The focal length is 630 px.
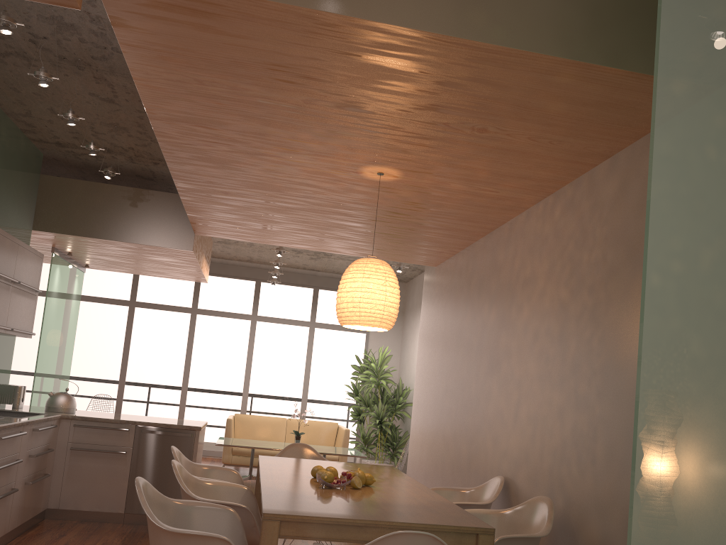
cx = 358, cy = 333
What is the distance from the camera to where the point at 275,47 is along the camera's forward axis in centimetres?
271

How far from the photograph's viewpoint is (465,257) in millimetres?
5880

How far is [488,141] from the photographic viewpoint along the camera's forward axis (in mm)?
3460

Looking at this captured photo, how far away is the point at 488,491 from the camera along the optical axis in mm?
4478

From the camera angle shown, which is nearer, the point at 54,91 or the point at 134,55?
the point at 134,55

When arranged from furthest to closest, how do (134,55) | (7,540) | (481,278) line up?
(481,278) → (7,540) → (134,55)

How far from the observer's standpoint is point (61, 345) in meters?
7.67

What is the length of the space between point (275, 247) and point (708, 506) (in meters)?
8.54

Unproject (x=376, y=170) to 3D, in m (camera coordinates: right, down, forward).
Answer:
(0.12, -1.06, 4.09)

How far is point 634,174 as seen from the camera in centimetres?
326

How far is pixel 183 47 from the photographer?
279 cm

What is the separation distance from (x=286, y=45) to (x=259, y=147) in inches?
49.0

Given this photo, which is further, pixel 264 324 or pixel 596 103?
pixel 264 324

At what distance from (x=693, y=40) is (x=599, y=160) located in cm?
220

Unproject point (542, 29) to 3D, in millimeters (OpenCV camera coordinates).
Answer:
(753, -1245, 2565)

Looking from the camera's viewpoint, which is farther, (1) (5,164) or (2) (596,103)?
(1) (5,164)

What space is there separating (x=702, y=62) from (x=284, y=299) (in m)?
9.76

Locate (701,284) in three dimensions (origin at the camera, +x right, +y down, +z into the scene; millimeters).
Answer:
(774, -109, 1411)

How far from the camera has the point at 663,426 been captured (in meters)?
1.37

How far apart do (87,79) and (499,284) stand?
3.42 metres

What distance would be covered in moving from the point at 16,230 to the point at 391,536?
5110mm

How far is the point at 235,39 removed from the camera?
2.68 metres

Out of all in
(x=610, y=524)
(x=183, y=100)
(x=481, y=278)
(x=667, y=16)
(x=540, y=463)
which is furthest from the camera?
(x=481, y=278)
